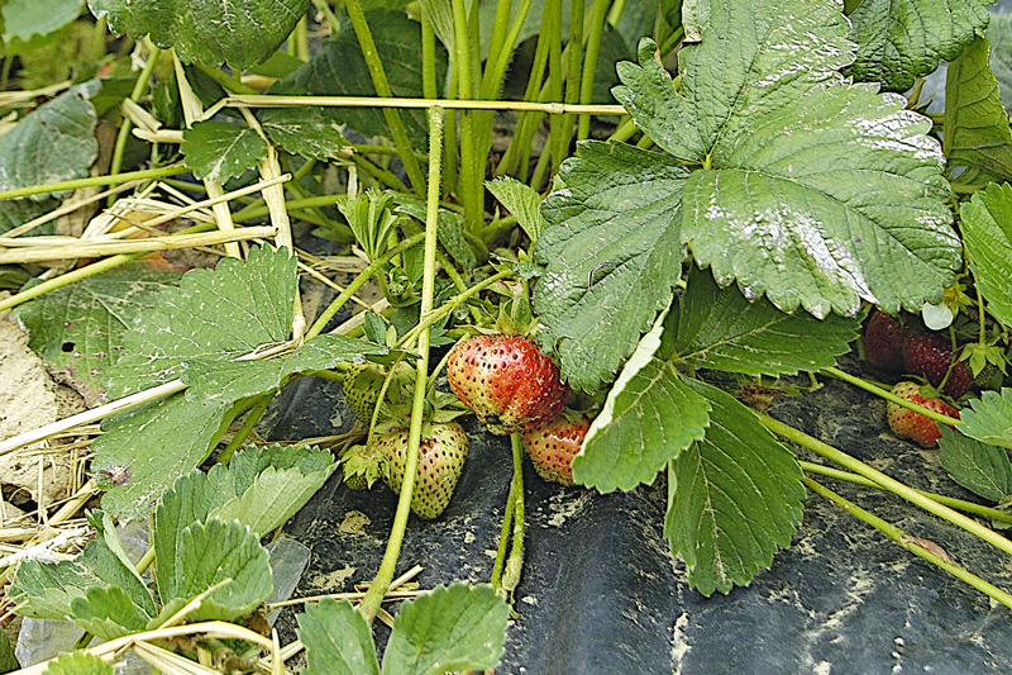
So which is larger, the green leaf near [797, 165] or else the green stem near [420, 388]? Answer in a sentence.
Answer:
Between the green stem near [420, 388] and the green leaf near [797, 165], the bigger item is the green stem.
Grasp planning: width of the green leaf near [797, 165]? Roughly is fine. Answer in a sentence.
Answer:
Side to side, the width of the green leaf near [797, 165] is about 7 cm.
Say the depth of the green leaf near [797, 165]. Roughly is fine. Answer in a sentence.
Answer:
The green leaf near [797, 165] has a depth from the camera of 34 cm.
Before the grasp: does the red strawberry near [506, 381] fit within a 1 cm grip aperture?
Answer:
no
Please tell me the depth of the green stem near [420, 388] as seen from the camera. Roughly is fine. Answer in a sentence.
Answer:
From the viewpoint of this photo, the green stem near [420, 388] is 36 cm away.
